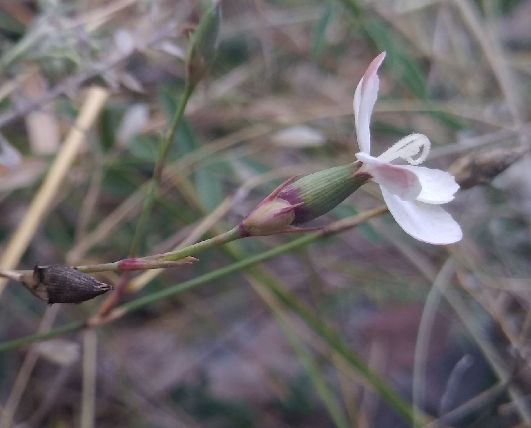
Question: the depth at the dried seed capsule at (63,284)? Answer in metres.
Answer: 0.09 m

Question: What is the depth value of the slender stem at (148,201)? Answer in metres.
Answer: 0.11 m

Question: Range to the point at (277,215)? Answer in metres.
Answer: 0.09 m

Question: Give me the range from the camera to the flower petal at (366,102). Answer in metres.
Answer: 0.09 m

